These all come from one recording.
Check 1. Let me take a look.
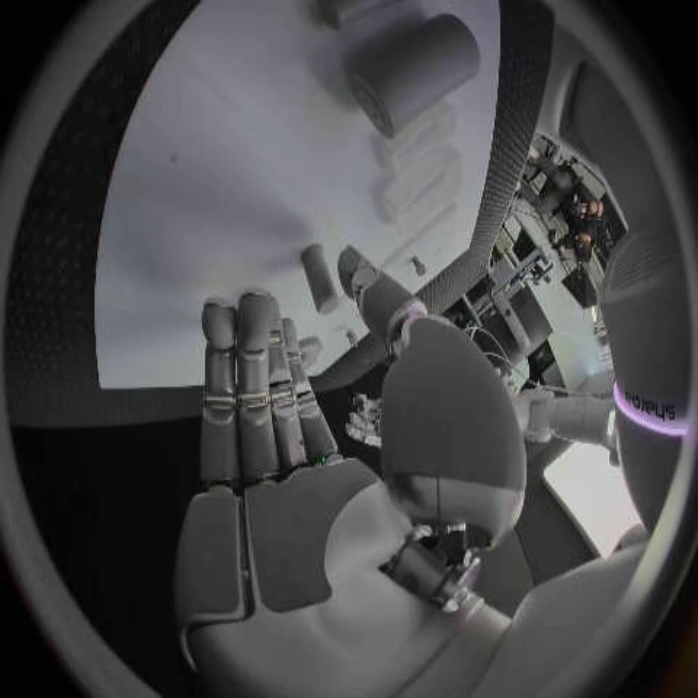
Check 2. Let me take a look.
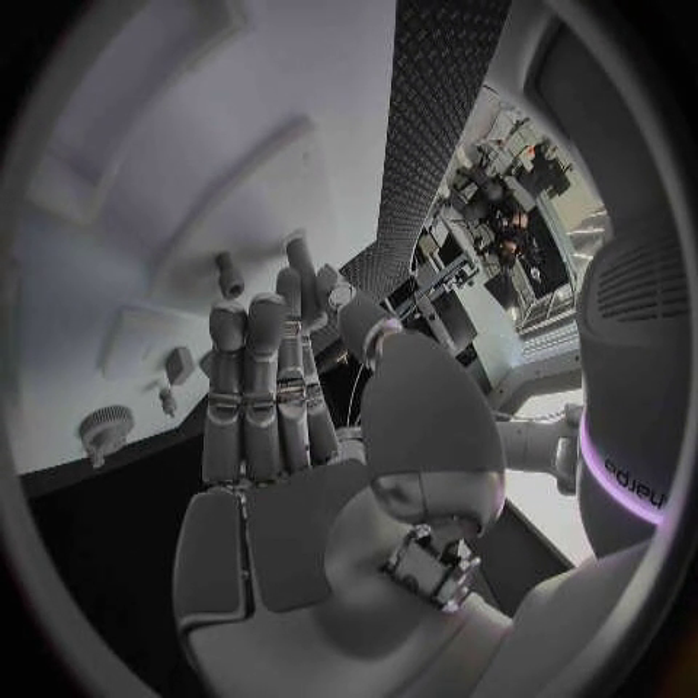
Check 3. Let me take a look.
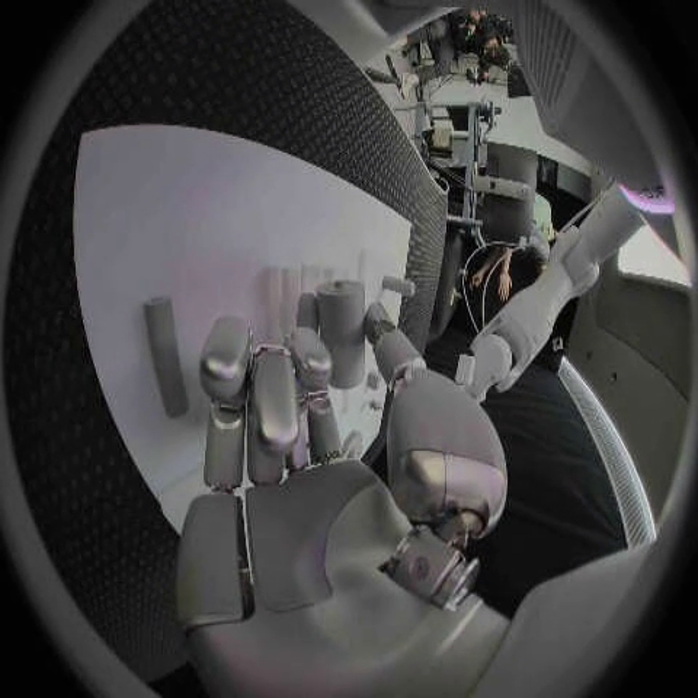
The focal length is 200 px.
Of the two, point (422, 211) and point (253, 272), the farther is point (422, 211).
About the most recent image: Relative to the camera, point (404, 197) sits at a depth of 0.28 m.
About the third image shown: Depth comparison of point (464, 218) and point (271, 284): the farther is point (464, 218).
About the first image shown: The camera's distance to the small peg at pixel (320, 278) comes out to 0.12 m.
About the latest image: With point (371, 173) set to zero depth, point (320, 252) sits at -0.03 m.
